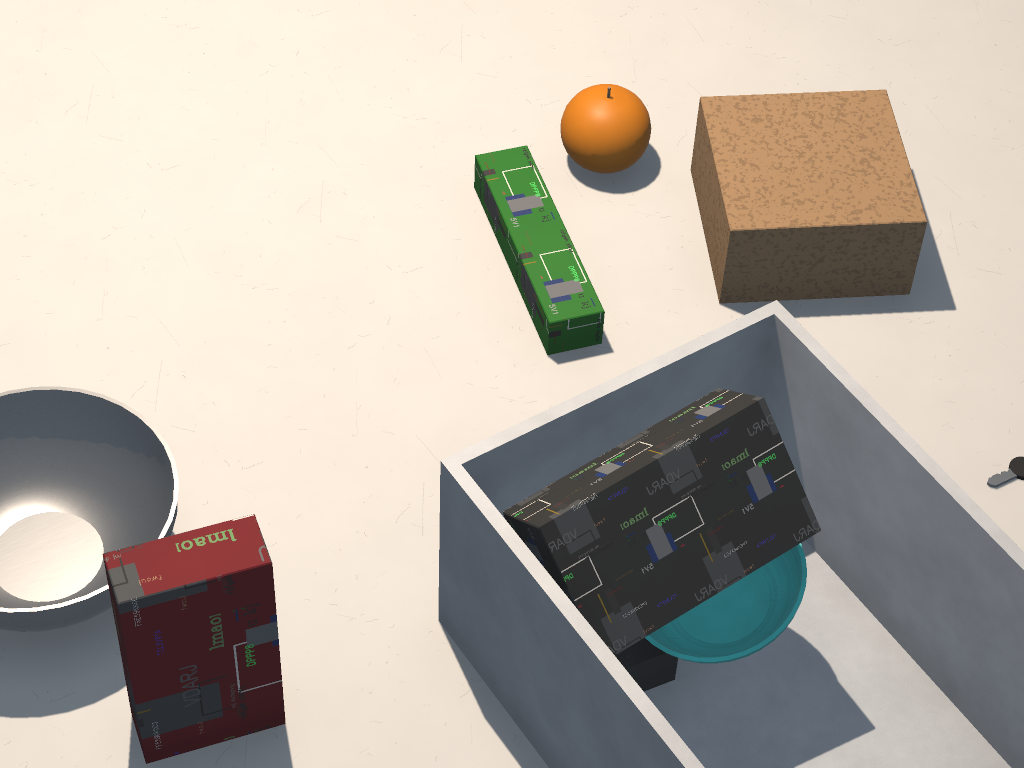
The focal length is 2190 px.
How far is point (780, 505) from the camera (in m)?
1.347
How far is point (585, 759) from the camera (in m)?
1.333
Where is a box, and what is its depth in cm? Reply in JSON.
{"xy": [669, 516], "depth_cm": 132.0}
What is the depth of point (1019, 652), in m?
1.341
